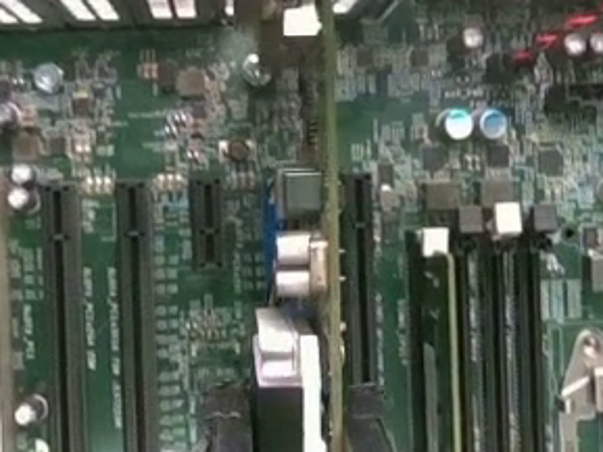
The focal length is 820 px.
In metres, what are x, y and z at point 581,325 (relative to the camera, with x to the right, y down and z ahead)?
(0.079, 0.028, 0.243)

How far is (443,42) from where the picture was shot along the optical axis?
0.23 metres

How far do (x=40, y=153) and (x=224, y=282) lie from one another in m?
0.06

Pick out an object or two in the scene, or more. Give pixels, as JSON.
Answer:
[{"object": "gpu", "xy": [318, 263]}]

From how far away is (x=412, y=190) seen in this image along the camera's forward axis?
0.773 feet

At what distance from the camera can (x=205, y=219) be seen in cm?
22.3

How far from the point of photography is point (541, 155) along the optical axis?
0.781 ft

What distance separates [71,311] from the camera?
0.23 m

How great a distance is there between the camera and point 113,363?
229 mm

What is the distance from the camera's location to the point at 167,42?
0.23m

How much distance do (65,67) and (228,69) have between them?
4.6 centimetres

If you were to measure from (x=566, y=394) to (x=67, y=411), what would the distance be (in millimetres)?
140

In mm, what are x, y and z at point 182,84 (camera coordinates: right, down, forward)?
(-33, -40, 226)

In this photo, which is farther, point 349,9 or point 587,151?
point 587,151

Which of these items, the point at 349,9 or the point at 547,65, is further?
the point at 547,65

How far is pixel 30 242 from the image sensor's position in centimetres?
22.3

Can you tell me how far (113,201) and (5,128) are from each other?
0.04 m
